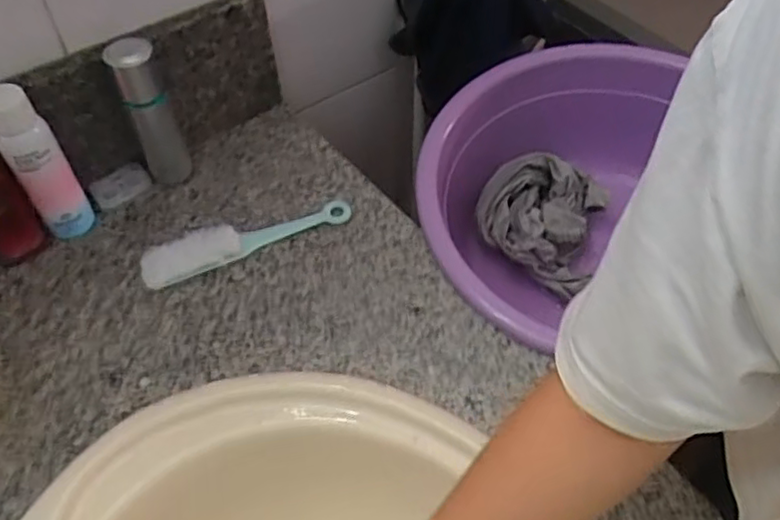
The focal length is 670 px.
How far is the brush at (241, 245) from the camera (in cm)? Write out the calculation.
Edge pixels: (140, 276), (346, 202)
Real span parallel to the image plane ≈ 21.8 cm
Span in pixels = √((346 − 140)² + (276 − 202)²) = 219 px
Depth = focal length × real span / span in pixels = 670 × 21.8 / 219 = 66.7 cm
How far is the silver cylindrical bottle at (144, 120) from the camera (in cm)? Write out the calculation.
Edge pixels: (121, 38), (182, 183)
Real span parallel to the image plane ≈ 15.8 cm
Span in pixels = √((182 − 121)² + (183 − 38)²) = 157 px
Depth = focal length × real span / span in pixels = 670 × 15.8 / 157 = 67.4 cm
